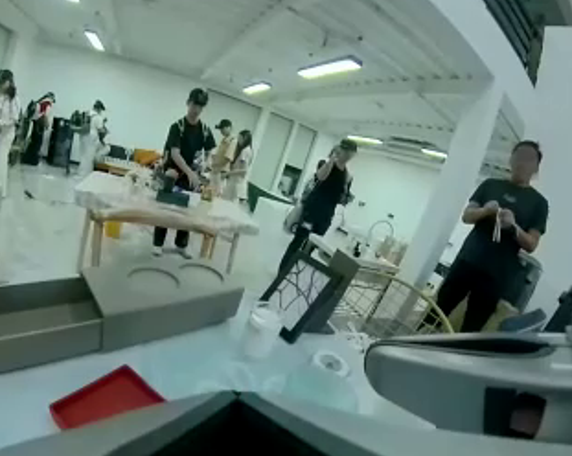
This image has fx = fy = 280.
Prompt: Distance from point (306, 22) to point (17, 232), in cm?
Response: ~348.9 cm

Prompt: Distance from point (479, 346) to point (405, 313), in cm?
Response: ~261.7 cm

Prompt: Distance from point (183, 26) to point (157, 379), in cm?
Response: ~431.2 cm

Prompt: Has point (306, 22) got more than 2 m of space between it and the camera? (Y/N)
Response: Y

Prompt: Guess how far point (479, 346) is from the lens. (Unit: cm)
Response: ~14.2 cm

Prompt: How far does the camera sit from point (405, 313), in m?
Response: ~2.456 m

